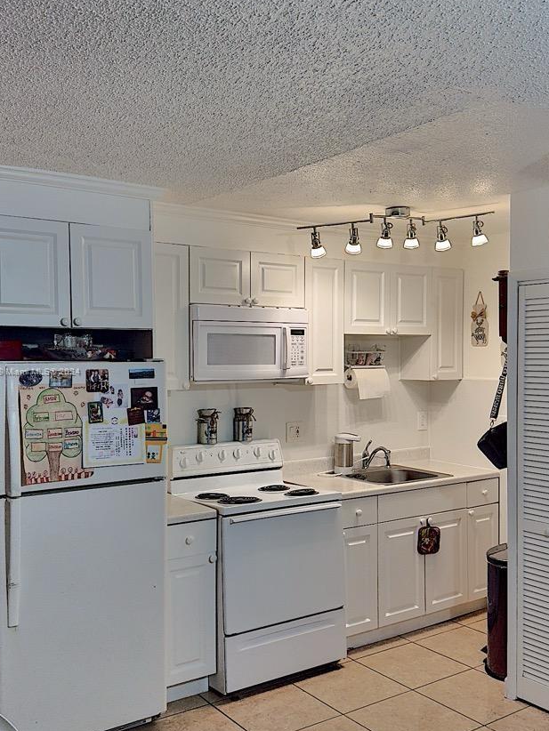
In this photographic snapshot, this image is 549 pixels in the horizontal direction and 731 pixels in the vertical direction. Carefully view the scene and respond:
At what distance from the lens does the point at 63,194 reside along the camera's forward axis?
3.18 meters

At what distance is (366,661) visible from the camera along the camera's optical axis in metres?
4.00

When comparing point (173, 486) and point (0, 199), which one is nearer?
point (0, 199)

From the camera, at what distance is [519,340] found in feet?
11.3

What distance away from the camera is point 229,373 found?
3980 millimetres

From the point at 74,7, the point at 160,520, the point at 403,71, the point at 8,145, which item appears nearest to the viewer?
the point at 74,7

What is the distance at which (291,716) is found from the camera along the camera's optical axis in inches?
133

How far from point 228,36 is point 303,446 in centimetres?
318

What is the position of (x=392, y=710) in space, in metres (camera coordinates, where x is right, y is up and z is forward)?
(0.54, -1.57, 3.42)

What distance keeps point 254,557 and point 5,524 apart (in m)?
1.24

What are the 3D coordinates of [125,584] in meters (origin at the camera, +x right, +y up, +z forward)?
(-0.63, -0.93, 3.19)

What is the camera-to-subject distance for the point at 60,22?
1.73 metres

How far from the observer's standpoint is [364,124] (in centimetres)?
250

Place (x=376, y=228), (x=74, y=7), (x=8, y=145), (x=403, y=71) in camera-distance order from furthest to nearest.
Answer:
(x=376, y=228) > (x=8, y=145) > (x=403, y=71) > (x=74, y=7)

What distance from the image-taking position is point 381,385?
485 centimetres

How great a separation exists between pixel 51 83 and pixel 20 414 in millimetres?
1332

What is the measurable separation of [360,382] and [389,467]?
0.62 metres

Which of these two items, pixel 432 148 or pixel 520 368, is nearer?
pixel 432 148

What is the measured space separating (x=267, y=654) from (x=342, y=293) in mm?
2079

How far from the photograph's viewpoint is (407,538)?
14.1ft

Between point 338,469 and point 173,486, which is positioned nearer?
point 173,486

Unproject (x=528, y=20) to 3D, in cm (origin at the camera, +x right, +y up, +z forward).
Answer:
(58, 79, 173)

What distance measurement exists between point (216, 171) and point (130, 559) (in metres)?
1.67
